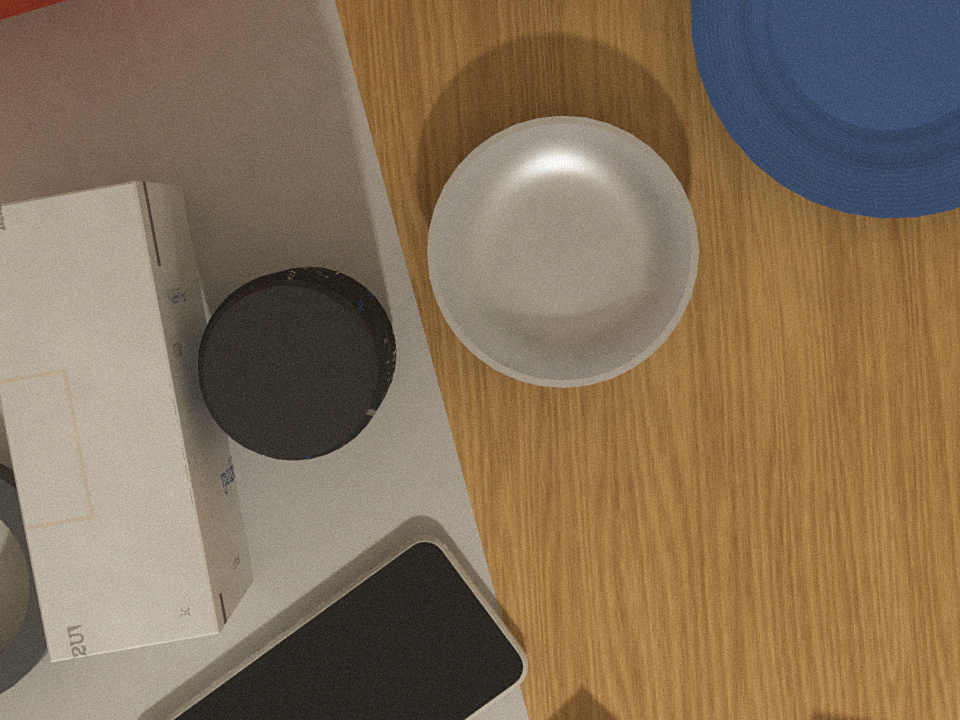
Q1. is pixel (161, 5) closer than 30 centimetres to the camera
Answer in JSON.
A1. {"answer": false}

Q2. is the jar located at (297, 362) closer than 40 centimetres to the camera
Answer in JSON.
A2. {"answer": false}

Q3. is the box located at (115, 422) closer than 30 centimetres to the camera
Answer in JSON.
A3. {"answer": false}

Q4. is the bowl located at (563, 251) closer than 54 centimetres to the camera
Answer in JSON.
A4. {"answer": false}

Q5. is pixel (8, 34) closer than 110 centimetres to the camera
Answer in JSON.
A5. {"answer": true}

